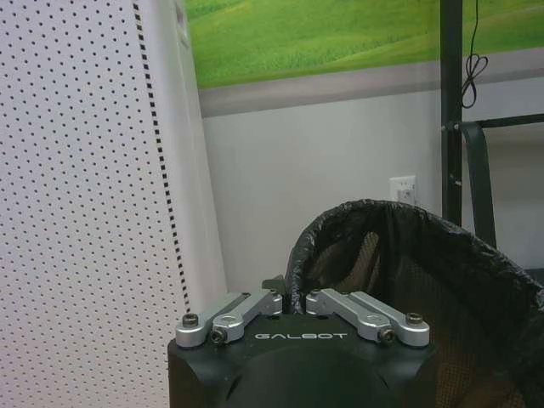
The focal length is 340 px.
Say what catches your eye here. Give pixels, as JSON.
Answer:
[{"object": "trash bin", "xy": [408, 272]}]

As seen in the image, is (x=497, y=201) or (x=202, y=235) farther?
(x=497, y=201)

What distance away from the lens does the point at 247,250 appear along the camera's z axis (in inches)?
44.56

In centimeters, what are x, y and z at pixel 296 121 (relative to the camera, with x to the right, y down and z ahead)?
(7.2, -27.4, 104.3)

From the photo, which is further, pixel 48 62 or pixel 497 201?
pixel 497 201

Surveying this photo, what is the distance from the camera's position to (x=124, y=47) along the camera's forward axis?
492 mm

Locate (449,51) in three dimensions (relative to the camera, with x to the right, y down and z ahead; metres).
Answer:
(0.470, -0.424, 0.883)

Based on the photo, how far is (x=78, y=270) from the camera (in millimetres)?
562

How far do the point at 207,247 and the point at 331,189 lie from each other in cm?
54.2

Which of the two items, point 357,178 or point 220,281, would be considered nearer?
point 220,281

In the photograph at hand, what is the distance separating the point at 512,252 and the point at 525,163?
30.3 centimetres

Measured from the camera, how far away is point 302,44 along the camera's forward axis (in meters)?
0.994

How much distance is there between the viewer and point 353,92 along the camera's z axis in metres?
1.024

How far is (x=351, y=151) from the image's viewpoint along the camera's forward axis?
106.3cm

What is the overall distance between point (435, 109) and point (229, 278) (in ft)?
2.829

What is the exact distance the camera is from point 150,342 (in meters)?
0.591

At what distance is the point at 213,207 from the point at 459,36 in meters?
0.785

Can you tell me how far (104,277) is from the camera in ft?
1.853
